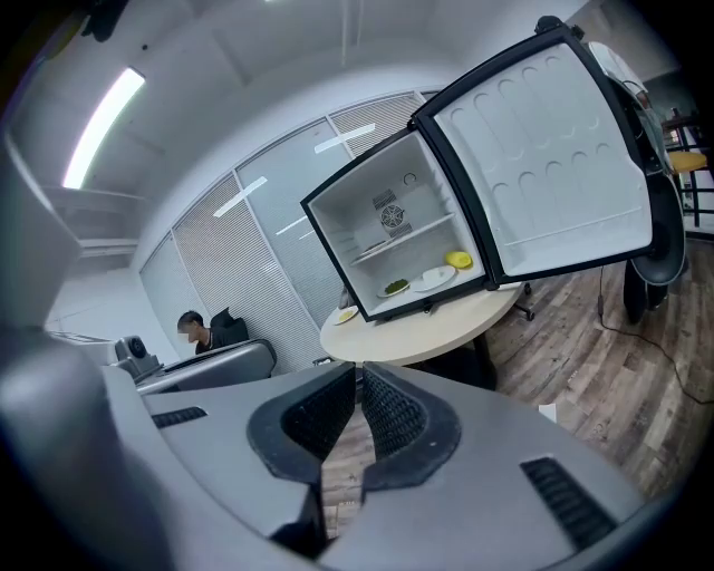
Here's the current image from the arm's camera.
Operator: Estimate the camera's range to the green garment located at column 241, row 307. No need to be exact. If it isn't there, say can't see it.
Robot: can't see it
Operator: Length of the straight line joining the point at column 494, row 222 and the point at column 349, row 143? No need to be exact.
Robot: 172 centimetres.
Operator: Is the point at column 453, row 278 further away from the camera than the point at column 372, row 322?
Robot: No.
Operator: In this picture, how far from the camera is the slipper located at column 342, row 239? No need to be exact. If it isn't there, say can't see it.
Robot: can't see it
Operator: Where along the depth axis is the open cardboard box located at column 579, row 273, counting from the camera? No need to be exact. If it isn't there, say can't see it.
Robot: can't see it
